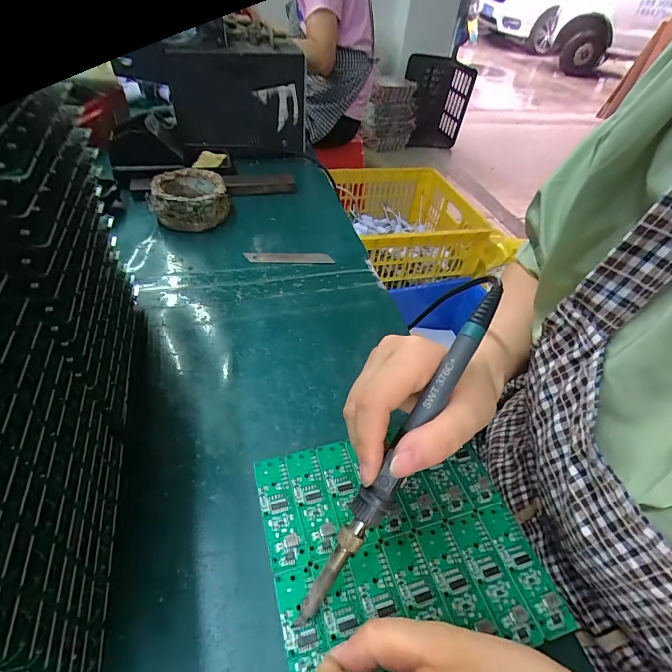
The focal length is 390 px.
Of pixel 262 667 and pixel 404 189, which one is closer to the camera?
pixel 262 667

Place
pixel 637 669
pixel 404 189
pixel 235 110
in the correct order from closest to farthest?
pixel 637 669 < pixel 235 110 < pixel 404 189

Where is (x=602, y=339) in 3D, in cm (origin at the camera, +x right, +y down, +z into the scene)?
(14.1, 0.2, 20.5)

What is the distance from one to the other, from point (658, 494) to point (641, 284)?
0.098 m

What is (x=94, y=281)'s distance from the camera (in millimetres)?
254

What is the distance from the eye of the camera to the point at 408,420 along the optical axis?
20.5 centimetres

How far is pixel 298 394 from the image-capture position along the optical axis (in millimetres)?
310

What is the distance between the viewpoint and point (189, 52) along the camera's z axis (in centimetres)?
47.5

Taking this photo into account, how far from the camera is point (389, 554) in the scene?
22.2 centimetres

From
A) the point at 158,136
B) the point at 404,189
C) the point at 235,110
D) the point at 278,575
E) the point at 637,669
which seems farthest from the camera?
the point at 404,189

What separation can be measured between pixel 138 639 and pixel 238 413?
0.141 metres

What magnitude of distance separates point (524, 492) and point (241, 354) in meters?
0.264

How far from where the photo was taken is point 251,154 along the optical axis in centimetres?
57.5

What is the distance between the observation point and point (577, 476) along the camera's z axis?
19.3 cm

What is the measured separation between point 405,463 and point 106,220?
283 mm

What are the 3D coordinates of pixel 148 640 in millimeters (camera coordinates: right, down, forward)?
(-96, 156, 194)

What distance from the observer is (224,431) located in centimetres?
28.1

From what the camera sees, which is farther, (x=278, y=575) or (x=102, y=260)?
(x=102, y=260)

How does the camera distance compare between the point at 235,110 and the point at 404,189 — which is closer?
the point at 235,110

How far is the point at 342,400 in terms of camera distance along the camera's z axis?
0.311 metres

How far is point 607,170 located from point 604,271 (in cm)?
5.0

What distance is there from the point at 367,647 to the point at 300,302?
0.281 metres

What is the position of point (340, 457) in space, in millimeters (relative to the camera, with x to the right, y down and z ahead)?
(3, 83, 263)
